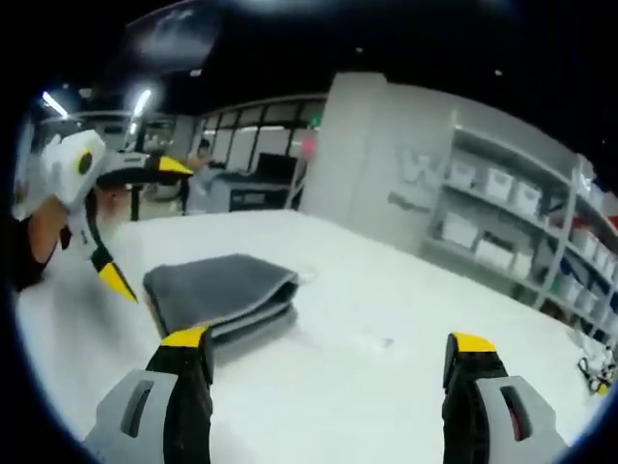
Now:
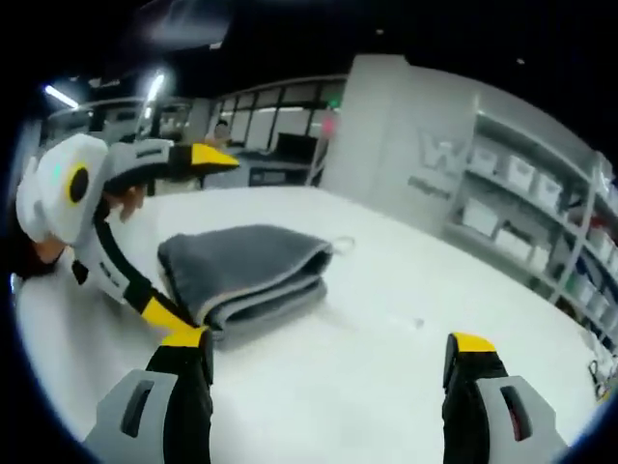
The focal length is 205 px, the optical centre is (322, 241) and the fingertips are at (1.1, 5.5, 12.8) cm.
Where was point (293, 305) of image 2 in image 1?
[265, 330]
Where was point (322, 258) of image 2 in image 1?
[289, 288]
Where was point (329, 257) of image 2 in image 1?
[295, 287]
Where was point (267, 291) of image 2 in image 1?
[240, 319]
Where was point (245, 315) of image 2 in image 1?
[222, 340]
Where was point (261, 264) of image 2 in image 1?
[235, 293]
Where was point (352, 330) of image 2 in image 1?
[324, 350]
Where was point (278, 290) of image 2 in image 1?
[250, 318]
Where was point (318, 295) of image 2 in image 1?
[288, 319]
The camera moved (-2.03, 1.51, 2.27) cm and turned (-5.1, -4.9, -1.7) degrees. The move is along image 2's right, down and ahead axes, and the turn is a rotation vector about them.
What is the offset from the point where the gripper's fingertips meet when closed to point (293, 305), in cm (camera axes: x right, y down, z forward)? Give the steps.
Same point in image 1: (265, 330)
Lens distortion: too large to triangulate
Estimated depth ≈ 21.5 cm
Right of the camera ≈ -3.2 cm
Down from the camera ≈ 7.1 cm
From the fingertips = (right, down, depth) - fingertips = (-3.2, 7.1, 21.5) - (1.1, 5.5, 12.8) = (-4.3, 1.6, 8.7) cm
Is that point where the fingertips would close? no
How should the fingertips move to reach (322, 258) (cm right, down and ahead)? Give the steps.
Same point in image 1: (289, 288)
Lens distortion: small
Corrected for the turn = (289, 288) rotated by (5.1, 4.9, 1.7) degrees = (306, 268)
Disparity in x = 306 - 322 = -16 px
Pixels from centre = 306 - 322 = -16 px
Depth = (focal length * move right - pixels from centre * move ahead) / disparity = (205 * (-2.03) - (-16) * 2.27) / (-16) = (-416.15 - (-36.32)) / (-16) = -379.83 / (-16) = 23.7 cm
Right of the camera = (x - centre x) * depth / focal length = (322 - 322) * 23.7 / 205 = 0.0 cm
Down from the camera = (y - centre y) * depth / focal length = (258 - 241) * 23.7 / 205 = 2.0 cm
From the fingertips = (right, down, depth) - fingertips = (0.0, 2.0, 23.7) - (1.1, 5.5, 12.8) = (-1.1, -3.5, 10.9) cm
Is that point where the fingertips would close? no
